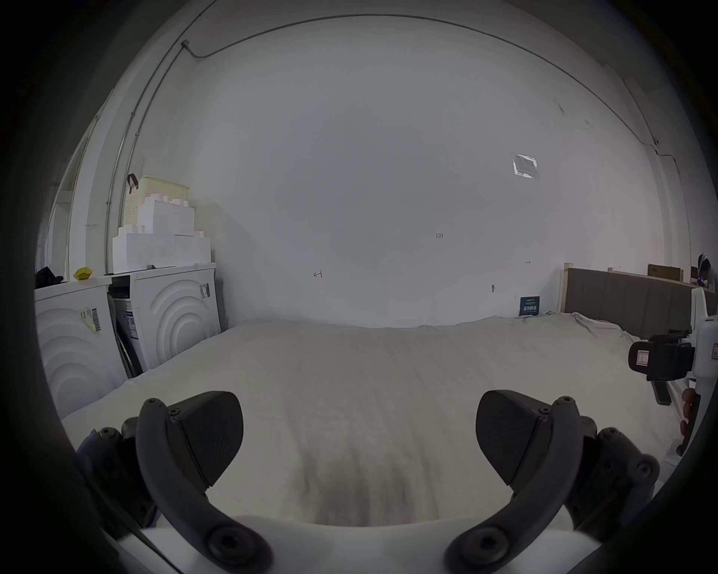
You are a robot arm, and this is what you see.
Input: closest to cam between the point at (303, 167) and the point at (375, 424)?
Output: That would be the point at (375, 424).
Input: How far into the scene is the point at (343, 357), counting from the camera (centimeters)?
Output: Its depth is about 68.5 centimetres.
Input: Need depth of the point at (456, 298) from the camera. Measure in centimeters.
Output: It's roughly 107.5 centimetres from the lens.
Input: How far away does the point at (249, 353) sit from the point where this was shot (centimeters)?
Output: I'd estimate 67.9 centimetres.
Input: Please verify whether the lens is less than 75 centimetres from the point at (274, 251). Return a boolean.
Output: False
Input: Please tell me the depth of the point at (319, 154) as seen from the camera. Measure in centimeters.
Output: The camera is 100.6 centimetres from the point at (319, 154).
